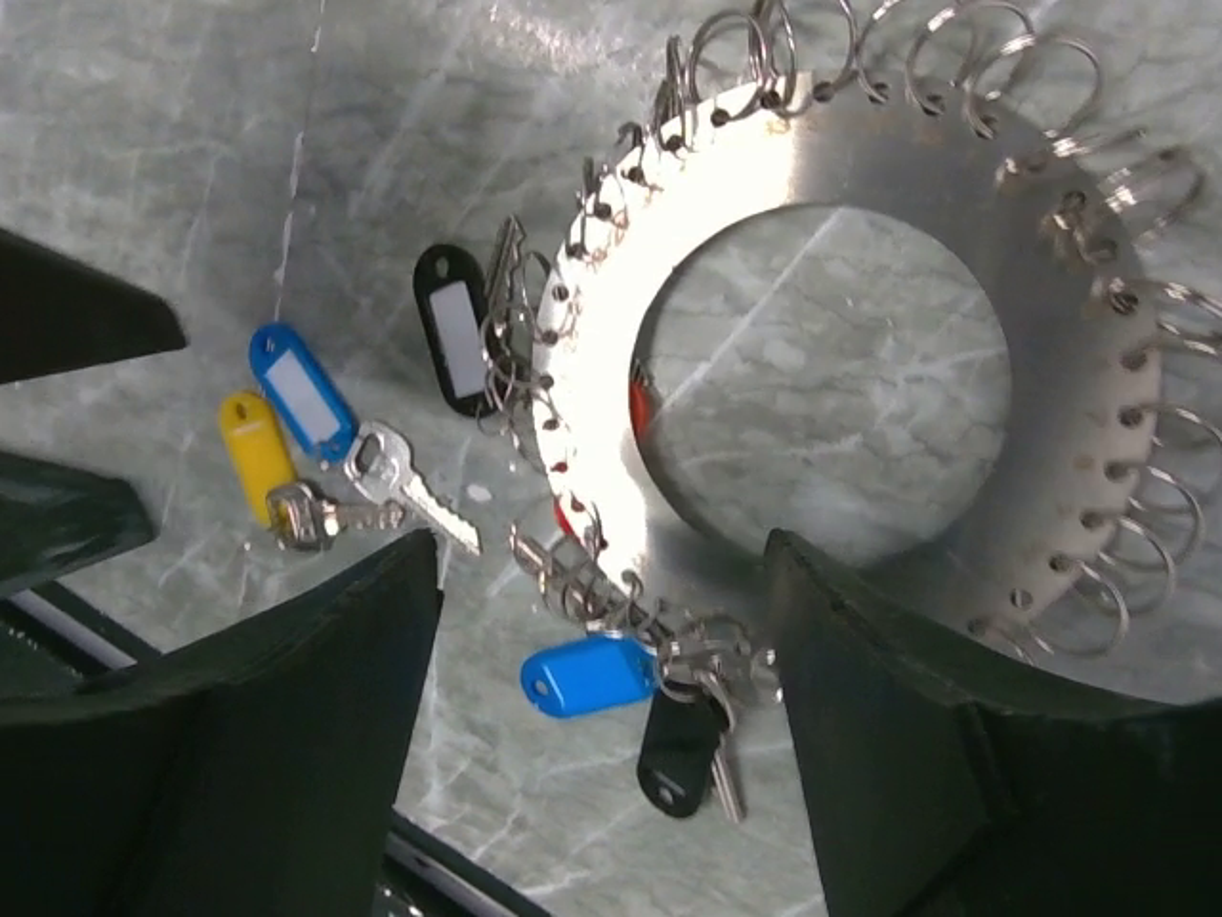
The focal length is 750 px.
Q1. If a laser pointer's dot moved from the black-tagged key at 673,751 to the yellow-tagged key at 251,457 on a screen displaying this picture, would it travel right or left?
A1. left

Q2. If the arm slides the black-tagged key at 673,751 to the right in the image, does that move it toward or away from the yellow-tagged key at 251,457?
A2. away from

